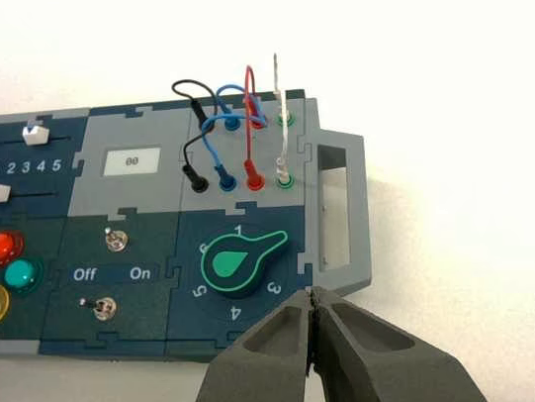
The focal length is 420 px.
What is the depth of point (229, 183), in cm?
33.3
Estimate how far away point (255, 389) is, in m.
0.074
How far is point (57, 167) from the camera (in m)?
0.368
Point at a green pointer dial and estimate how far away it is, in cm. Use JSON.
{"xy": [237, 254], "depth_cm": 29.1}
